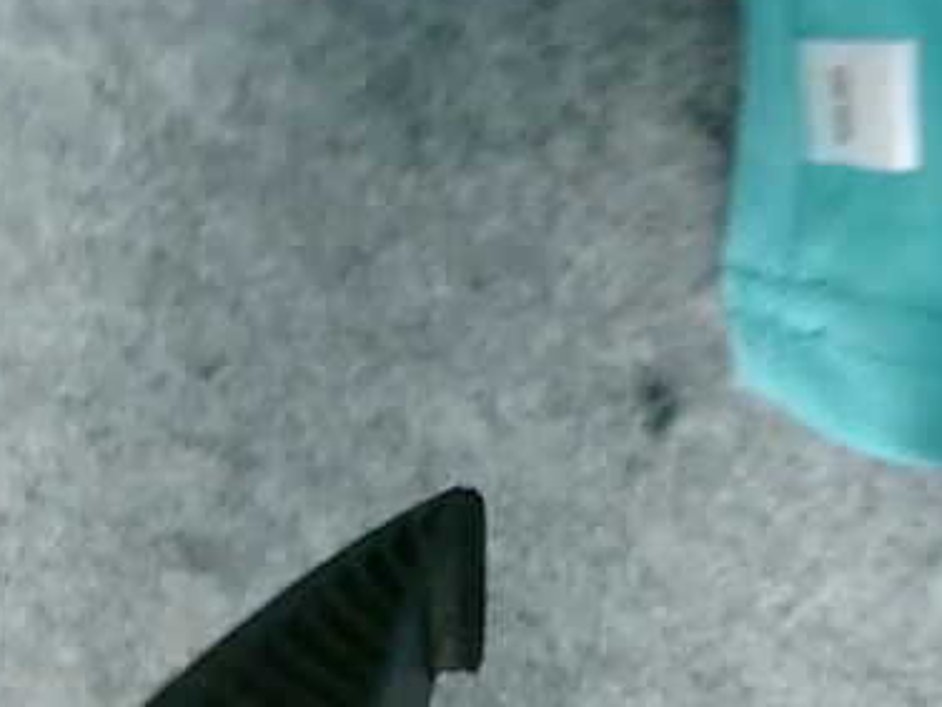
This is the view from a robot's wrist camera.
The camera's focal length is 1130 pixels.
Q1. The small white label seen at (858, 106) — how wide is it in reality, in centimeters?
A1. 1.6 cm

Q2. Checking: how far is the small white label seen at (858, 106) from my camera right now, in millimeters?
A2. 155 mm

